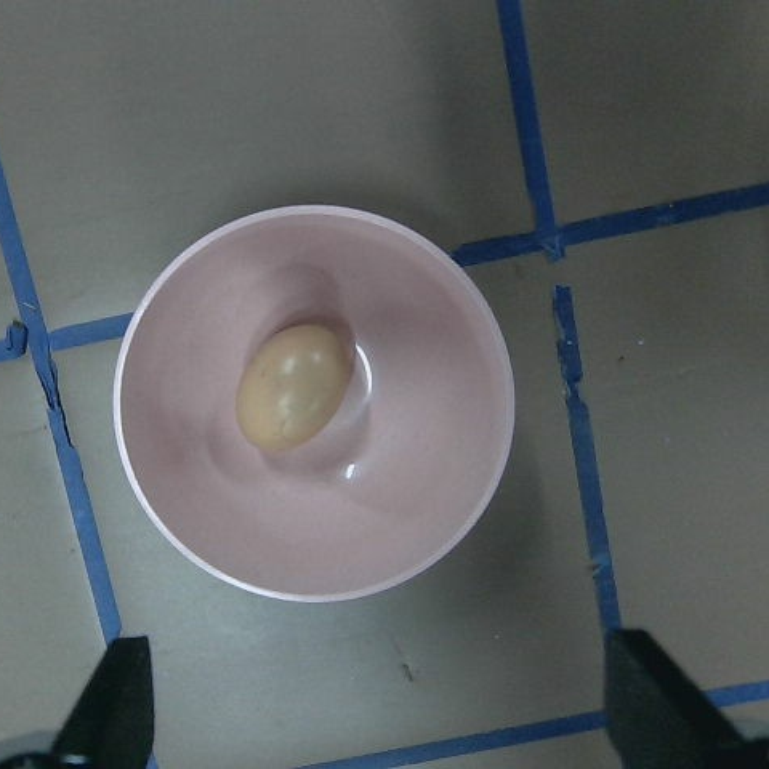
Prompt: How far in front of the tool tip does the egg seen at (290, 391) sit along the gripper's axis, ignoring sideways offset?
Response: approx. 6 inches

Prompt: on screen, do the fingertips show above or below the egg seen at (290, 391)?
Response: below

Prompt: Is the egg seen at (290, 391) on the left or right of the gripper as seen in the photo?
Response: left

